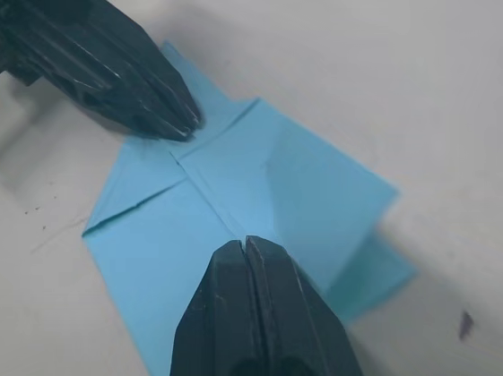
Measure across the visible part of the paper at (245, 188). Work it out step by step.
Real span: about 9.0 cm
Edges: (94, 258), (333, 148)
Span in the image = sqrt((333 - 94)^2 + (258 - 148)^2) = 263 px
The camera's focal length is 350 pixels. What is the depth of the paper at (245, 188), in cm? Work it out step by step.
Depth = focal length * real span / span in the image = 350 * 9.0 / 263 = 12.0 cm
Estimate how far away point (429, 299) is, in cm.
9.3
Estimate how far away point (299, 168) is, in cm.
11.6
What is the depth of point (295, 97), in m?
0.14
